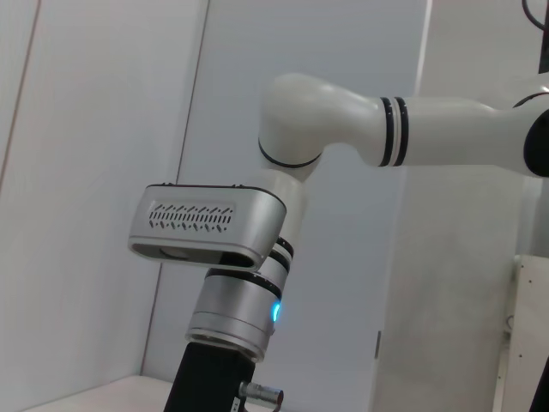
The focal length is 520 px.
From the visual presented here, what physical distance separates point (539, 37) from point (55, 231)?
1.626m

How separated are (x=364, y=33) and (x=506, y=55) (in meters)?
1.055

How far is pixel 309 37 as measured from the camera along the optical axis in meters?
0.895

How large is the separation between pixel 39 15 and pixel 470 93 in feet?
4.780

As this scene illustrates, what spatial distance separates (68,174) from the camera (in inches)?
26.09

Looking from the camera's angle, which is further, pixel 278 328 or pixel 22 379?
pixel 278 328

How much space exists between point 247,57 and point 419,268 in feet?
3.367

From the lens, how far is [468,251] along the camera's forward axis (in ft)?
5.412

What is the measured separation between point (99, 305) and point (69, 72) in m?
0.323

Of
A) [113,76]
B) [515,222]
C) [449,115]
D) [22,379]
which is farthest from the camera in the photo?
[515,222]

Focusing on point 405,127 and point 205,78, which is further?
point 205,78

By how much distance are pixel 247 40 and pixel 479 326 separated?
1176 millimetres

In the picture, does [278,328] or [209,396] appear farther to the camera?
[278,328]

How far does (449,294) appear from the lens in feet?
5.425

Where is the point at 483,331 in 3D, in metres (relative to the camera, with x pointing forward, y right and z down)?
(1.620, 0.658, 0.379)

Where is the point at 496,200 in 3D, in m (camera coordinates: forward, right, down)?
(1.643, 0.709, -0.025)

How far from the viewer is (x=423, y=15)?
833 millimetres

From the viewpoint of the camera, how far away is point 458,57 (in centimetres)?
174.5

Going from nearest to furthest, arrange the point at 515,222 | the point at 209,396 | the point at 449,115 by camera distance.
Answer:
the point at 209,396 < the point at 449,115 < the point at 515,222

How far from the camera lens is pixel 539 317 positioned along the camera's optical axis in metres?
1.546

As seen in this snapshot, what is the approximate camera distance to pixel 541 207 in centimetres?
244.5

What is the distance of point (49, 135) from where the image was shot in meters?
0.625

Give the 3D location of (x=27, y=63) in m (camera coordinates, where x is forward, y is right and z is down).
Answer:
(0.582, -0.265, -0.160)
